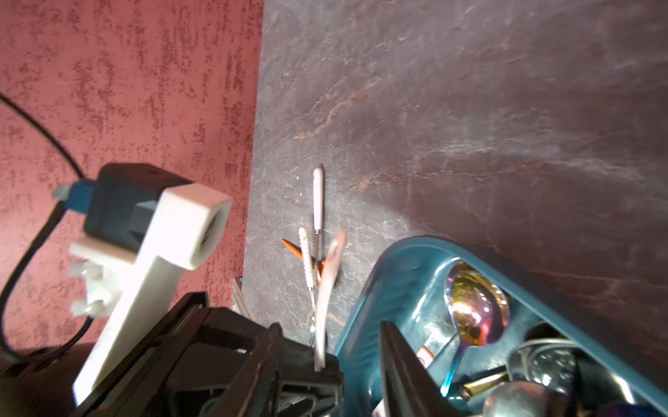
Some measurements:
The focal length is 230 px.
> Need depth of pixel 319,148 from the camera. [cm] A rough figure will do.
35 cm
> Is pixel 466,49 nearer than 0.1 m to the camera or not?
no
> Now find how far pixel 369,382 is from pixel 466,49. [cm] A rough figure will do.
31 cm
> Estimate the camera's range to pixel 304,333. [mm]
382 mm
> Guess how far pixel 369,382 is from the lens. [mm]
256 mm
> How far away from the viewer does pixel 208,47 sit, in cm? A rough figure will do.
52 cm
